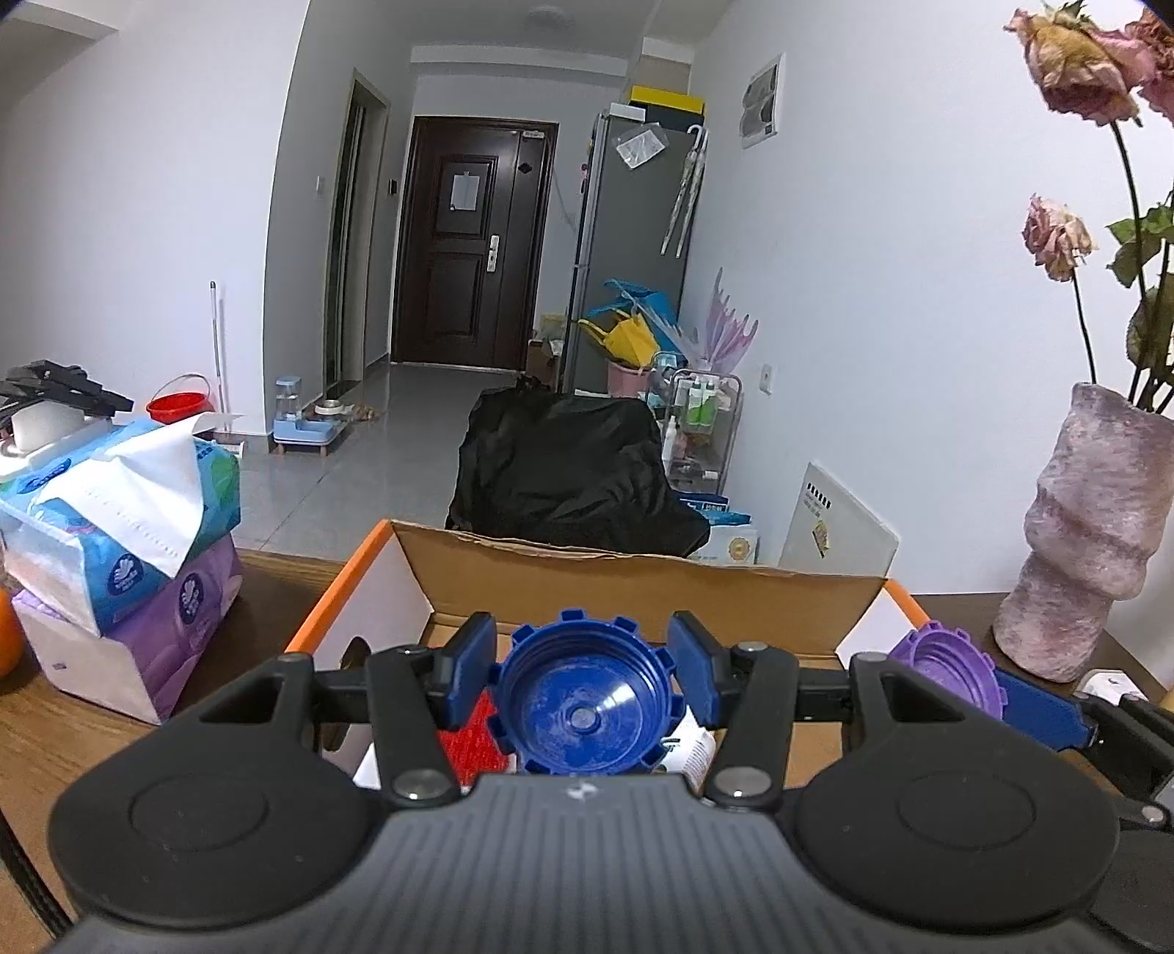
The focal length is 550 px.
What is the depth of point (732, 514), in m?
1.669
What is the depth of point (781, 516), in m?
1.477
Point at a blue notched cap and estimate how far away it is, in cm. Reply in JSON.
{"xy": [585, 712], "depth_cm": 13.9}
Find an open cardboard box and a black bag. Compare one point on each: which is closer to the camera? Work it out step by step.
Open cardboard box: at (639, 580), depth ≈ 32.6 cm
Black bag: at (566, 470), depth ≈ 135.4 cm
Depths: 32.6 < 135.4
Closer to the camera: open cardboard box
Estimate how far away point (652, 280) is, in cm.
266.6
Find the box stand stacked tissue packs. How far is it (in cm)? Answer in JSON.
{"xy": [122, 566], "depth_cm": 18.4}
